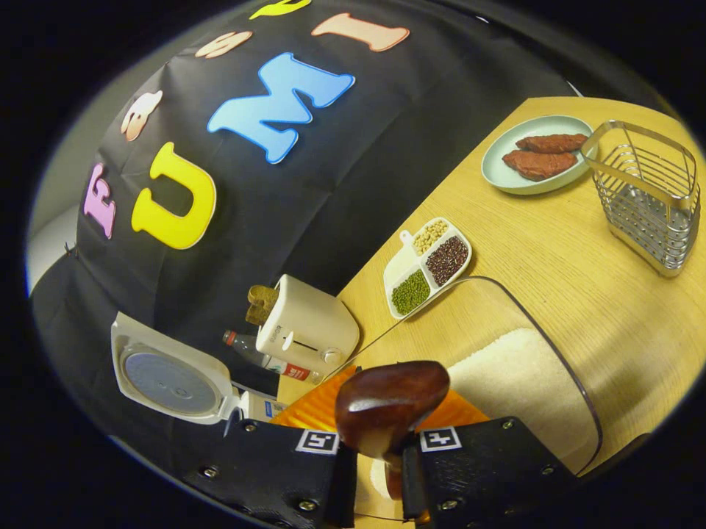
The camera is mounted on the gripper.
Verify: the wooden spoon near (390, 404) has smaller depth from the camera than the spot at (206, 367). yes
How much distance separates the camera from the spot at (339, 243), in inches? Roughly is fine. about 24 in
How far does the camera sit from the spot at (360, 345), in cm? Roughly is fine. about 38 cm
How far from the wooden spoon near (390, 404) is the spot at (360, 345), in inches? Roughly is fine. about 13 in
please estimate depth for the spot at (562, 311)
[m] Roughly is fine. about 0.14 m
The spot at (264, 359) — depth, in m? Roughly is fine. about 0.38 m
